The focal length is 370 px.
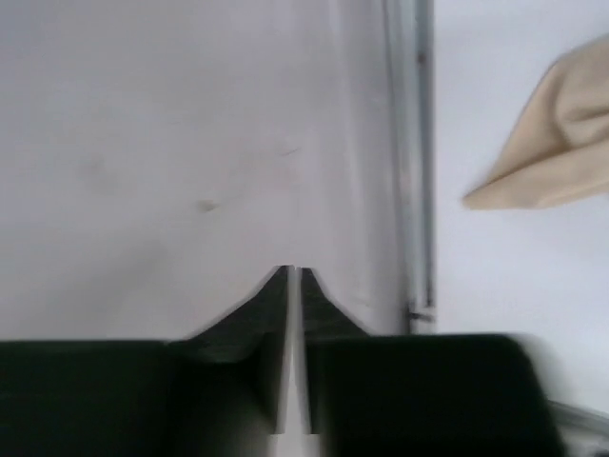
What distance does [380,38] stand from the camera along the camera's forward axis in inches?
10.22

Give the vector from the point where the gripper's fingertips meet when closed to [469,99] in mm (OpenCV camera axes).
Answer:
(112, -104, 93)

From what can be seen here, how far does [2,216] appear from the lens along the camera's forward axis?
395mm

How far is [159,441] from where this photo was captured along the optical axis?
1.14 inches

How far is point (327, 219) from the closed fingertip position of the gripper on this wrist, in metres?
0.203

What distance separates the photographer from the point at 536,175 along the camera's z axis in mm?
241

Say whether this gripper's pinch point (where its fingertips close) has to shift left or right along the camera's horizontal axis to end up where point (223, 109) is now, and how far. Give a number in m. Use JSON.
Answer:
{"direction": "left", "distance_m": 0.068}

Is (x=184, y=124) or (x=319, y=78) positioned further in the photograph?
(x=184, y=124)

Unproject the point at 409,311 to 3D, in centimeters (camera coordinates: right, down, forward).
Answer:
(10.5, 8.0, 38.1)

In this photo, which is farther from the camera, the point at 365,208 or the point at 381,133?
the point at 365,208

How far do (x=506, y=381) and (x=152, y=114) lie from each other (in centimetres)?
36.4

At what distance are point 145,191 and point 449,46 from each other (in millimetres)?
298

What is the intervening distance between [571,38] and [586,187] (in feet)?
0.287

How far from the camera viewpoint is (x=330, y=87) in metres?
0.291

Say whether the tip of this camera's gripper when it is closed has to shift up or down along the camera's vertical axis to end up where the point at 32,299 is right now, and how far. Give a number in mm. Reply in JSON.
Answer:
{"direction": "down", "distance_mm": 61}

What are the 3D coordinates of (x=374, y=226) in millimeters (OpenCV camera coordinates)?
(62, -7, 344)

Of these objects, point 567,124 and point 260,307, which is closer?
point 260,307

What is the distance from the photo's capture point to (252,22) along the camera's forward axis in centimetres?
29.2

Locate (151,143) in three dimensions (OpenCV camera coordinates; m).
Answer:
(-0.146, -0.085, 0.348)

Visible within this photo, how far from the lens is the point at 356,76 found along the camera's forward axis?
0.918 ft

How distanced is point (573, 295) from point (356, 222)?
0.175 meters

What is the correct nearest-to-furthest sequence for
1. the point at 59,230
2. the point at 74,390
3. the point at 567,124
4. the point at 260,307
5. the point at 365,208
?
the point at 74,390, the point at 260,307, the point at 567,124, the point at 365,208, the point at 59,230

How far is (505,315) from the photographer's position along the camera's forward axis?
303 millimetres

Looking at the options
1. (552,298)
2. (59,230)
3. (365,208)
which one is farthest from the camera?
(59,230)

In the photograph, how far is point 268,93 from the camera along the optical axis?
31.3cm

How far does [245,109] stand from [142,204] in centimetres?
15.0

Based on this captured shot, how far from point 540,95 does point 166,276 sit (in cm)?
39.0
